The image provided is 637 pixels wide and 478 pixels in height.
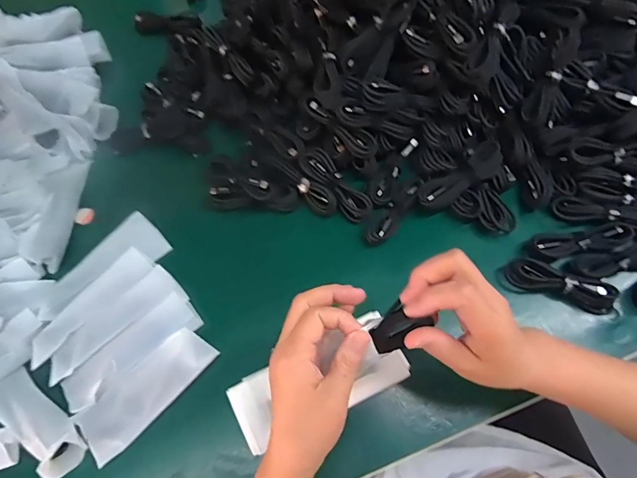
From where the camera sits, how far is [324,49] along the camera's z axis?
0.50 metres

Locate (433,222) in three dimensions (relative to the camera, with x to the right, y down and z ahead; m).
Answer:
(0.149, -0.021, 0.517)

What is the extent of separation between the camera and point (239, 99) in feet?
1.78

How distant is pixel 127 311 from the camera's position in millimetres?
442

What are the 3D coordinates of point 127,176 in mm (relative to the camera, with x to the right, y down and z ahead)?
(-258, -84, 560)

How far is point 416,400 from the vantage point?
41.3 cm

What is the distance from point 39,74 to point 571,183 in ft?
2.27

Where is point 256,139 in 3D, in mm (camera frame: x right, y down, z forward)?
(-81, -132, 544)

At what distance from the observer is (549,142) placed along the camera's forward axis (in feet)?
1.59

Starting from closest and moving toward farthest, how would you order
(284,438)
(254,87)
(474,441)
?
(284,438) < (474,441) < (254,87)

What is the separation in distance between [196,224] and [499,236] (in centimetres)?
38.2

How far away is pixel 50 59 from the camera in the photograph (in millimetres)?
593

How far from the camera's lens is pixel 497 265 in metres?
0.49

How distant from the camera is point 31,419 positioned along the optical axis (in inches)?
16.20

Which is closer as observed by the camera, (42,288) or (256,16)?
(42,288)

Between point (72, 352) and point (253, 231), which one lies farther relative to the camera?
point (253, 231)

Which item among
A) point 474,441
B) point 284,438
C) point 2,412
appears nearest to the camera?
point 284,438

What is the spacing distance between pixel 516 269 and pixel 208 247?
385mm

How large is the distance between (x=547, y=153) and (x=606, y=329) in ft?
0.70

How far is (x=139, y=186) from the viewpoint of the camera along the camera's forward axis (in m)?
0.56

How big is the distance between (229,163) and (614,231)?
1.555 ft

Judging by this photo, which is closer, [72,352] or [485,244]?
[72,352]

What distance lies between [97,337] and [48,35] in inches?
18.80
